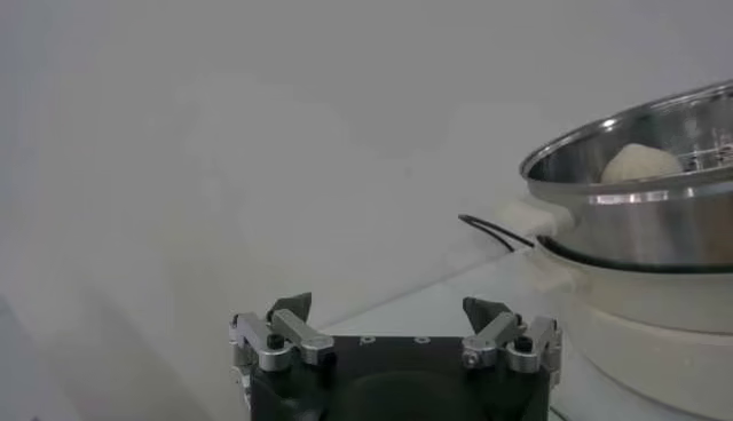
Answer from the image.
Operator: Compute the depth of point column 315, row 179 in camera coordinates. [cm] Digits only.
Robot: 64
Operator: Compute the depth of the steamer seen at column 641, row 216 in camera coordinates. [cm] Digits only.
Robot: 27
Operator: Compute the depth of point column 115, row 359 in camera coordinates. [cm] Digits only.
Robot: 66
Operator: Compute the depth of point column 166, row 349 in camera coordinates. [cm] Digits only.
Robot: 67
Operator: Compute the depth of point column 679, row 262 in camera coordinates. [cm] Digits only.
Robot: 27
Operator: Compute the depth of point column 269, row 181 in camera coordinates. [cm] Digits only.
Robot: 63
